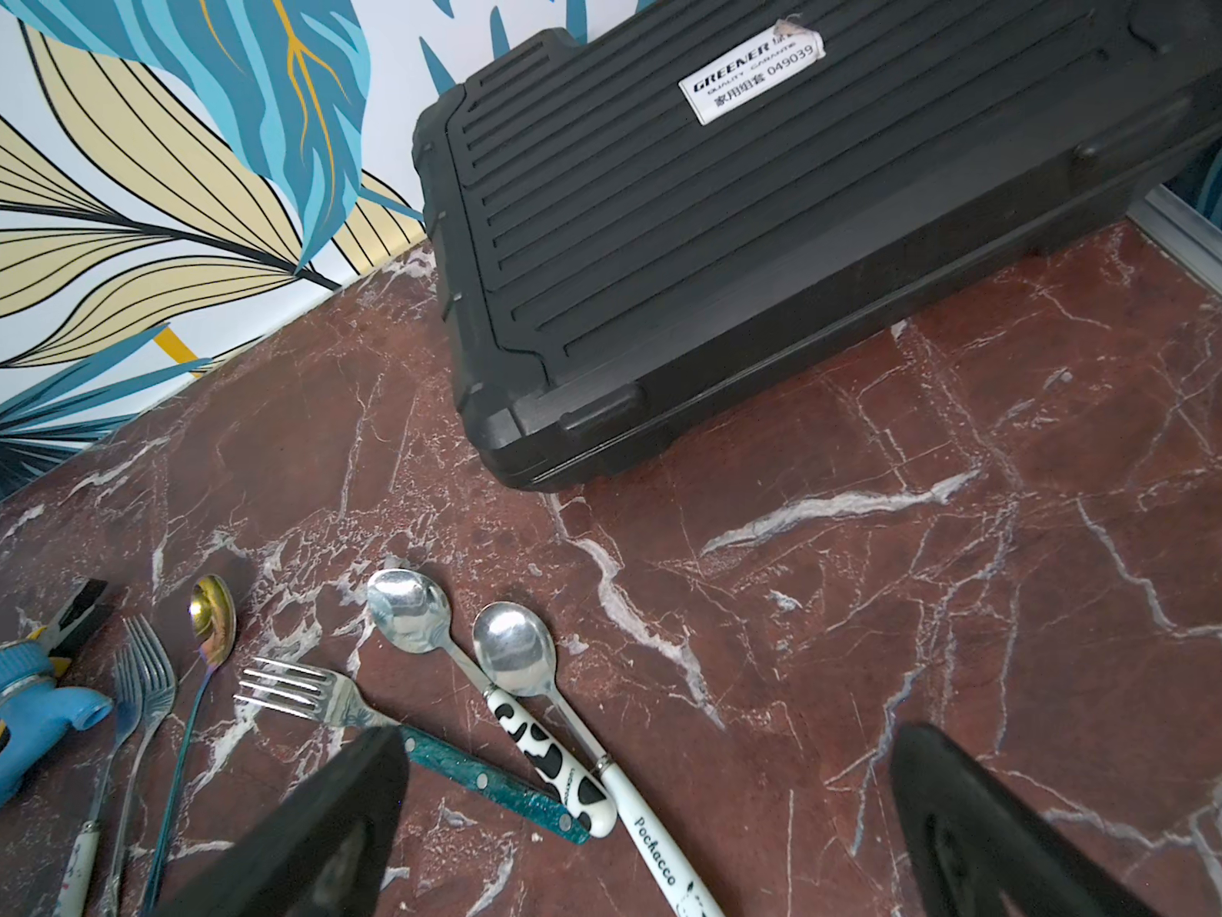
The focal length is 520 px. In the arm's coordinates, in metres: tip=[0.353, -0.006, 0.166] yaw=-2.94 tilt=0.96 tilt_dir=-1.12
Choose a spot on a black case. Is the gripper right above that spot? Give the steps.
Black case: pixel (664, 258)
Spot straight below the gripper: (761, 738)
Gap right in the image ≈ -0.016 m
Gap up in the image ≈ 0.184 m
Image right, in the arm's axes = (cos(yaw), sin(yaw)) = (cos(-2.94), sin(-2.94)) = (-0.980, -0.200)
Image up, in the arm's axes = (-sin(yaw), cos(yaw)) = (0.200, -0.980)
Move = gap right × image right + gap up × image up = -0.016 × (-0.980, -0.200) + 0.184 × (0.200, -0.980) = (0.052, -0.177) m
New position = tip + move = (0.353, -0.006) + (0.052, -0.177) = (0.405, -0.183) m
Distance to move = √(0.052² + (-0.177)²) = 0.184 m
Lined up (within 0.02 m)? 0.184 ≥ 0.02, so no
